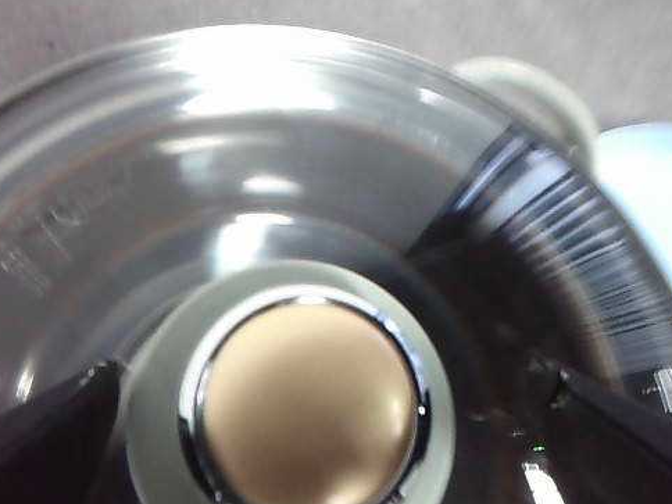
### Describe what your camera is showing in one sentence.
A close-up from above shows a shiny pot lid with a gold-topped round knob between dark gripper fingers, with a pale green loop-shaped handle and part of a light blue object beyond its edge.

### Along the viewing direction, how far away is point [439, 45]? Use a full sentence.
The estimated depth of point [439, 45] from the camera is 39 centimetres.

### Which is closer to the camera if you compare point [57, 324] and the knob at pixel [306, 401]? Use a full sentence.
Looking at point [57, 324] and the knob at pixel [306, 401], the camera sits closer to the knob at pixel [306, 401].

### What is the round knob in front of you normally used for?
Lifting the lid

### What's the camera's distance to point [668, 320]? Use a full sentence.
The camera is separated from point [668, 320] by 19 centimetres.

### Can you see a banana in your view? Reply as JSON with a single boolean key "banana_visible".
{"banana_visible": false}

